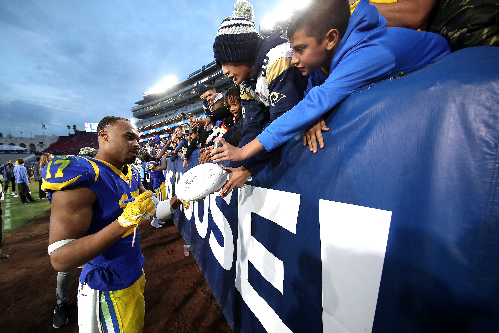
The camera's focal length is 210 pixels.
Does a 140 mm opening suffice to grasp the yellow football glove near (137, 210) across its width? yes
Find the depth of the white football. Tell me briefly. The white football sits about 849 mm away.
